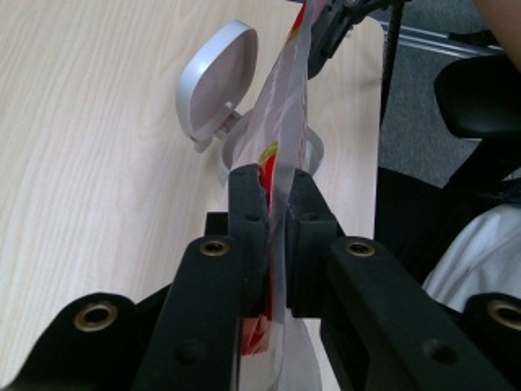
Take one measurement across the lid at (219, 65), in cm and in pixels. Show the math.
Physical span ≈ 8.8 cm
Edge pixels: (193, 145), (235, 20)
Apparent span = sqrt((235 - 193)^2 + (145 - 20)^2) = 132 px
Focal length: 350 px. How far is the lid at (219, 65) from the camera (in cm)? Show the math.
Distance = focal length * physical span / apparent span = 350 * 8.8 / 132 = 23.3 cm
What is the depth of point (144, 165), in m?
0.371
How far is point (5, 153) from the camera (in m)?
0.365
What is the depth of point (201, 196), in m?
0.365
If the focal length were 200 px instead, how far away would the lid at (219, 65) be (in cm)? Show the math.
Distance = focal length * physical span / apparent span = 200 * 8.8 / 132 = 13.3 cm
